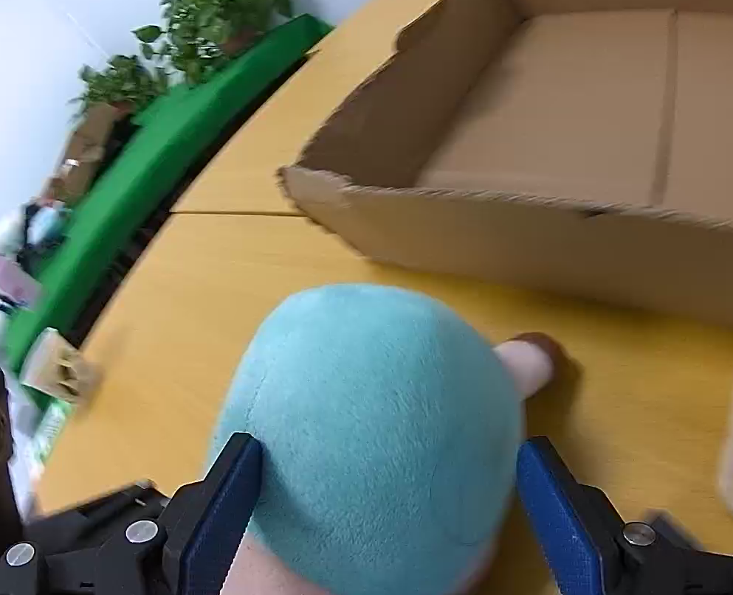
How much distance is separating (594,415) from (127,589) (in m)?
0.171

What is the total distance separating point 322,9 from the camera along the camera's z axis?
1.061m

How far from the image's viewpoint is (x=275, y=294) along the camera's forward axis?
1.087 ft

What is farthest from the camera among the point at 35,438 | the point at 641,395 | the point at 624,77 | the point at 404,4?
the point at 404,4

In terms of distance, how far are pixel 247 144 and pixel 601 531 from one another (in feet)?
1.933

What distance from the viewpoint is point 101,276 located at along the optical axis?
86.9 centimetres

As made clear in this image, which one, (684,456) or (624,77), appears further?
(624,77)

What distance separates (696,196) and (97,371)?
0.565 meters

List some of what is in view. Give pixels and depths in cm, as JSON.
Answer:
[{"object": "box", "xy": [618, 248], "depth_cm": 14.5}]

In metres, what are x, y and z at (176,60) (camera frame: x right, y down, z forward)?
(-0.541, -0.674, 1.081)

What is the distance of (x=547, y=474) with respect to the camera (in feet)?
0.300

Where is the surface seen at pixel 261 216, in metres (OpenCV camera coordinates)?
(-0.099, -0.077, 0.417)

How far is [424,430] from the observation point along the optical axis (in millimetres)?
108

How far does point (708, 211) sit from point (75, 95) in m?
2.422

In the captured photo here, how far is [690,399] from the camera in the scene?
0.143m

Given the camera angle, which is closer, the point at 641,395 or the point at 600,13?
the point at 641,395

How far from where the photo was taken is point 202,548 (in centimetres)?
7.4

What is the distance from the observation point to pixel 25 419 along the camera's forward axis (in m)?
1.184
